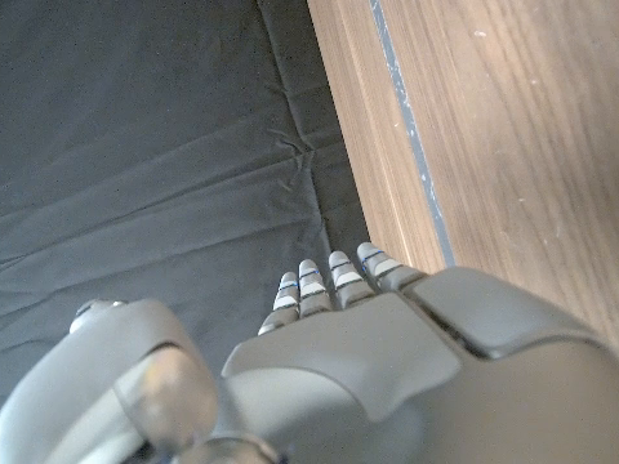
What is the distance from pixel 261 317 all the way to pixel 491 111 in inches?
17.30

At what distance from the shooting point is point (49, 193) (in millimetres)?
547

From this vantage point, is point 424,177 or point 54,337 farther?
point 54,337

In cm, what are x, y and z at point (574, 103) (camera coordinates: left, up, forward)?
(-10.0, 4.5, 12.5)

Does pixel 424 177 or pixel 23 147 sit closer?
pixel 424 177

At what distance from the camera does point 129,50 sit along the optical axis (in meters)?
0.57

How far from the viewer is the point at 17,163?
557 millimetres

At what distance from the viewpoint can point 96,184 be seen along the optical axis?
545mm

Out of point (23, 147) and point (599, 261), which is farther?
point (23, 147)

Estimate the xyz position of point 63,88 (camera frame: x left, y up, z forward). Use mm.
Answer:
(537, 289, 570)

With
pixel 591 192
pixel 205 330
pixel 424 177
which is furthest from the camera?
pixel 205 330

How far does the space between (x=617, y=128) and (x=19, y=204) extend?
84.8 centimetres

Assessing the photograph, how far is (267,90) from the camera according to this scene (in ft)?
1.82

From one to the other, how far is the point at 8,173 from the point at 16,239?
0.14 meters

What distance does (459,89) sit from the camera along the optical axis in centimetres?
18.9

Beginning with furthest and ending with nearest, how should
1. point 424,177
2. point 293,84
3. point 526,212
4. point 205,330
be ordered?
point 293,84
point 205,330
point 424,177
point 526,212

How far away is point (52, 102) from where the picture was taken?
1.863 feet

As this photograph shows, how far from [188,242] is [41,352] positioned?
36.8 centimetres

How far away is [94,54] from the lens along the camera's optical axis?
1.890 ft

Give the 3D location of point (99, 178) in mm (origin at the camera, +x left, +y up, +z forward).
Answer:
(434, 102, 546)

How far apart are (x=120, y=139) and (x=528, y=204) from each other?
65.7cm

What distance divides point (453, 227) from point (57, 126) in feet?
2.49

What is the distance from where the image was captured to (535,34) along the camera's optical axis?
13.4cm
